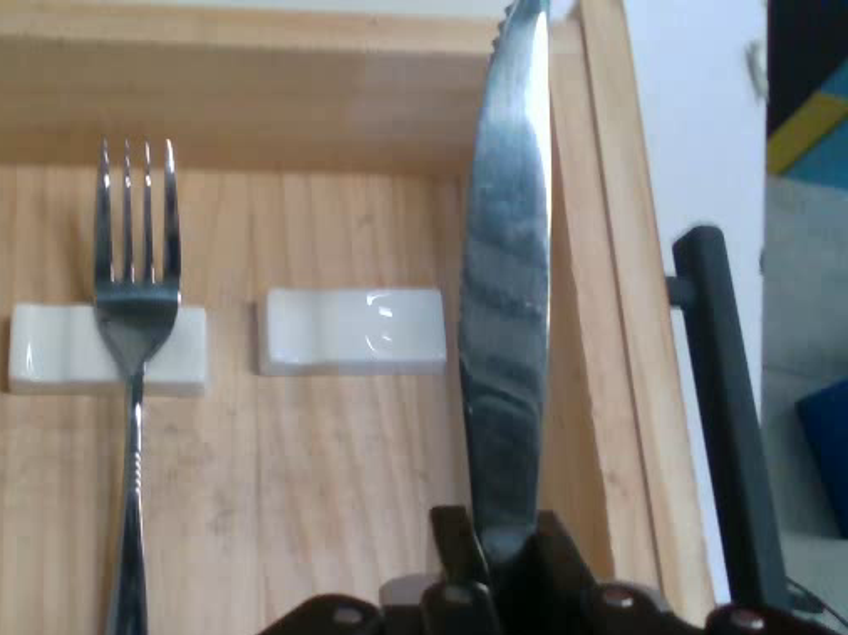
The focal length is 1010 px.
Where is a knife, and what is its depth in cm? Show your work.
Location: (508, 319)
Endpoints: (462, 286), (549, 288)
Span in the image = sqrt((549 - 462)^2 + (288 - 286)^2) = 87 px
Physical span: about 1.4 cm
Distance from the camera = focal length * physical span / span in the image = 1010 * 1.4 / 87 = 16.3 cm
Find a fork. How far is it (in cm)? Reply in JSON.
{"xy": [134, 438], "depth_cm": 39.4}
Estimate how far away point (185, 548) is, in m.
0.400
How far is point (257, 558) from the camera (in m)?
0.403
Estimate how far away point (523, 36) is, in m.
0.154
